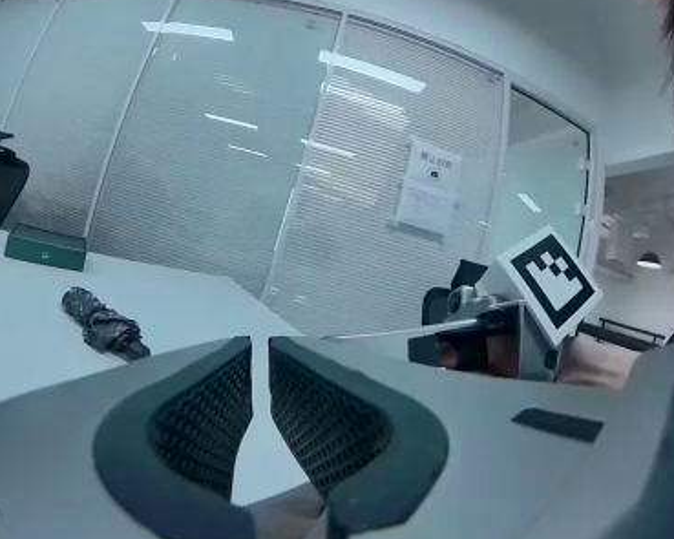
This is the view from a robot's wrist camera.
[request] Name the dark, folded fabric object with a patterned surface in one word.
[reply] Umbrella
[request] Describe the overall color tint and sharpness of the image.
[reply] The image has a cool bluish-green tint and looks slightly soft.
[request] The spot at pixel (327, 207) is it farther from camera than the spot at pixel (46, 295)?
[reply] Yes
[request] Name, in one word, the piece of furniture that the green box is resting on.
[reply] Table
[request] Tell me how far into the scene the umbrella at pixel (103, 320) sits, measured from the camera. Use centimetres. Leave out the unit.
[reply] 40
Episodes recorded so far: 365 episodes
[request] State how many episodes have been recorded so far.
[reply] 365 episodes
